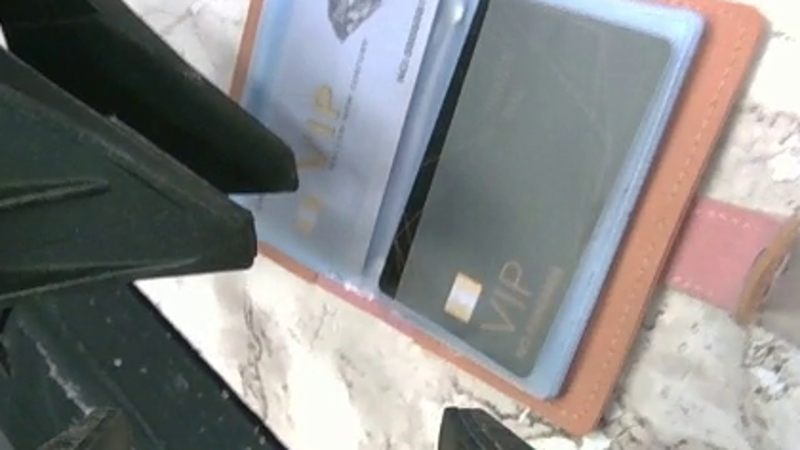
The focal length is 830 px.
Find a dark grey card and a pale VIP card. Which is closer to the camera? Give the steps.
Dark grey card: at (562, 73), depth ≈ 19.7 cm
Pale VIP card: at (343, 73), depth ≈ 24.3 cm
Comparison: 19.7 < 24.3
Closer to the camera: dark grey card
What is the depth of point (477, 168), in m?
0.214
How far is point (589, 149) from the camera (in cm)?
19.3
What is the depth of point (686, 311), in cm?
18.9
